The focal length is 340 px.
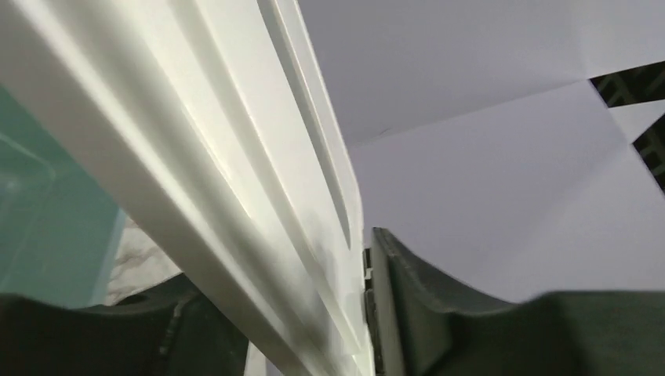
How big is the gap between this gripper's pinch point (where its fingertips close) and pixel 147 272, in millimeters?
463

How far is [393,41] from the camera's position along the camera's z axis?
65.4 centimetres

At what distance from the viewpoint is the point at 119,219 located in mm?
324

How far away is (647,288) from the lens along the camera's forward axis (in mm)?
676

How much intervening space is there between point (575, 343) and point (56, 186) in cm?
47.3

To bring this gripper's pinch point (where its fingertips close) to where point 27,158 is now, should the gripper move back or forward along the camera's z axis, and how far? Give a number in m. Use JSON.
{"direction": "forward", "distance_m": 0.212}

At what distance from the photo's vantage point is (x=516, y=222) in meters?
0.789

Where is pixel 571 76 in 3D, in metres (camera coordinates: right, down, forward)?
(0.591, -0.290, 0.841)

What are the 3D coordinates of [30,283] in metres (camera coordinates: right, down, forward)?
(-0.274, 0.082, 0.302)

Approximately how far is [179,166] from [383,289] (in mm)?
73

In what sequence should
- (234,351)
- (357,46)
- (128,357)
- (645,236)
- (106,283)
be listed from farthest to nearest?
(645,236), (357,46), (106,283), (234,351), (128,357)

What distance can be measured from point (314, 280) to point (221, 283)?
1.86 inches

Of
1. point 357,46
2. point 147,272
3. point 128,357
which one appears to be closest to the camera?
point 128,357

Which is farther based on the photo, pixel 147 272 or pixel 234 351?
pixel 147 272

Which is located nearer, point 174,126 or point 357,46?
point 174,126

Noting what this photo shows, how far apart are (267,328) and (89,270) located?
28.7 centimetres

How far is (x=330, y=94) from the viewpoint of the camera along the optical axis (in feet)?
2.505

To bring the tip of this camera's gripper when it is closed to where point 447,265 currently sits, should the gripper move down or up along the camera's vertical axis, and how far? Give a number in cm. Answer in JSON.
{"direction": "down", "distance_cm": 15.6}

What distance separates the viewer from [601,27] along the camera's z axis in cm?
70.6

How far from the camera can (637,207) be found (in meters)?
0.731

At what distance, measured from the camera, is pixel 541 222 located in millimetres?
774

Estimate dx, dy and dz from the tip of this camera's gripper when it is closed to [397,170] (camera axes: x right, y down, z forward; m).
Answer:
(0.175, -0.077, 0.769)

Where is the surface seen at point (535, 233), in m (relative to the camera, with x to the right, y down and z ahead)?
(0.456, 0.096, 0.770)

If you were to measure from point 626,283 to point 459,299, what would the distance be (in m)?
0.858

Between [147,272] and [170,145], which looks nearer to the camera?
[170,145]

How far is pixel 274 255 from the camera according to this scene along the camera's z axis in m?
0.087

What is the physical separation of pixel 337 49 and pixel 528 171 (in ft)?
1.784
